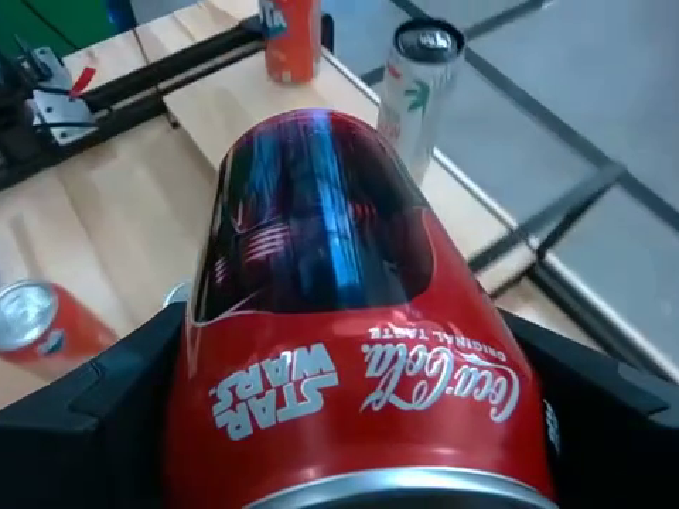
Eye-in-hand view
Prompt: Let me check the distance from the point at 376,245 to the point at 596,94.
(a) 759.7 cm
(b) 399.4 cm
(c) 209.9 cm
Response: c

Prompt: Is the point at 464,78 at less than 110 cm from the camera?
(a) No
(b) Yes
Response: a

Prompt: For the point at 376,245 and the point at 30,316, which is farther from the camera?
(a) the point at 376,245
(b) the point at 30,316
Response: b

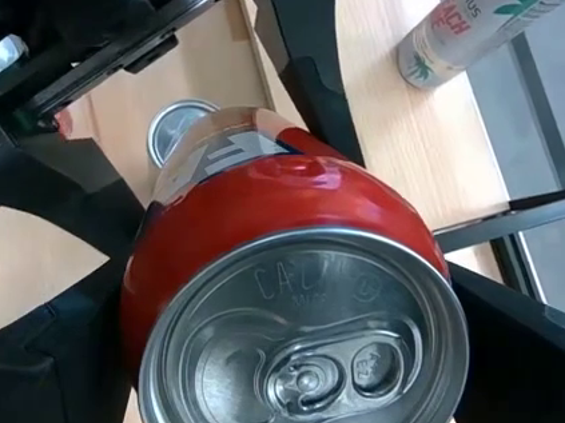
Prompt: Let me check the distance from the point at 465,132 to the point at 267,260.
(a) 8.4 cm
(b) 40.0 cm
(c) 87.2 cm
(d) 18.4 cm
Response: b

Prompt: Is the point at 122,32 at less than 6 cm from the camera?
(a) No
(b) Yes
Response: a

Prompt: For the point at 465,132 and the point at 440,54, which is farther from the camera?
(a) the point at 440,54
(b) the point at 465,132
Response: b

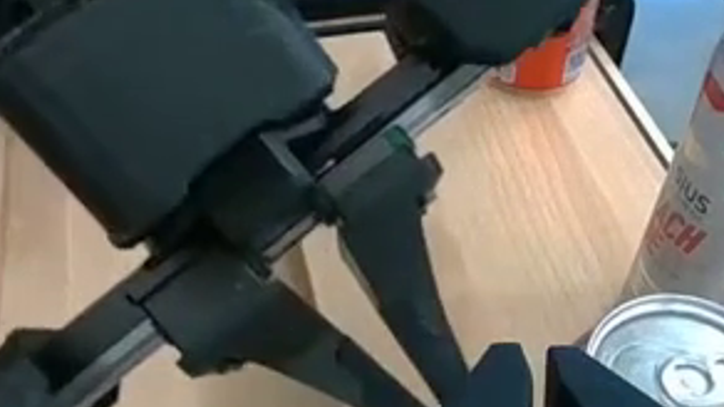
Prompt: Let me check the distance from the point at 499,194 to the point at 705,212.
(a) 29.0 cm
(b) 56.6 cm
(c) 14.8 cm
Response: c

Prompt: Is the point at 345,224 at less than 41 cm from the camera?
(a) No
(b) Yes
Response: b

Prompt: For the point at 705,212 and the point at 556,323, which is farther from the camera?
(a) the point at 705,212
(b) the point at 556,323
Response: b

